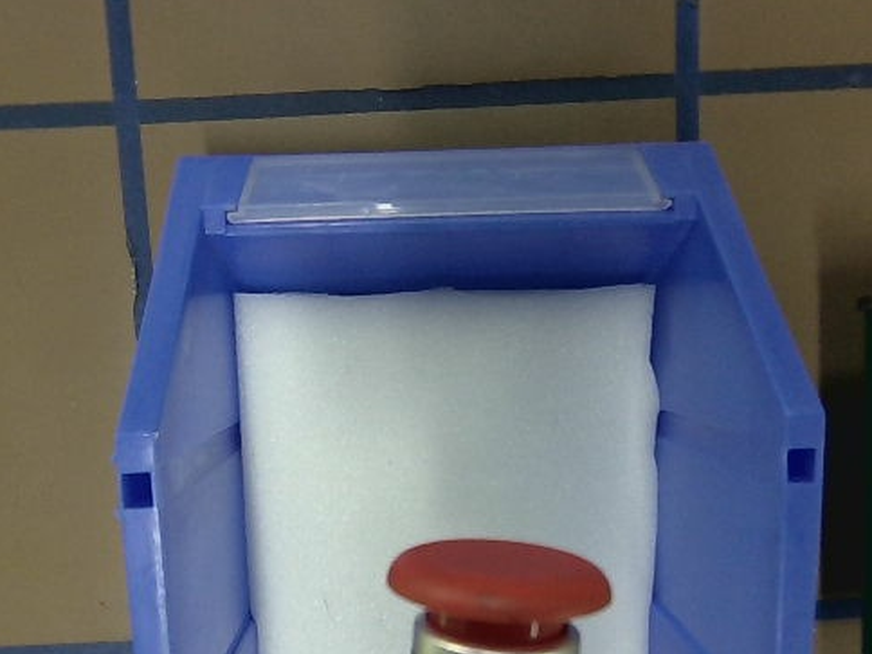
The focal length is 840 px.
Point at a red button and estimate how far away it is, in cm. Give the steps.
Position in the image: (512, 593)
Edges: (389, 584), (610, 600)
Apparent span = sqrt((610 - 389)**2 + (600 - 584)**2) = 222 px
Physical span ~ 3.6 cm
Distance from the camera = focal length * physical span / apparent span = 840 * 3.6 / 222 = 13.6 cm
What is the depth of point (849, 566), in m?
0.390
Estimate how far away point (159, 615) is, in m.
0.245
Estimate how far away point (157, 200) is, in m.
0.358
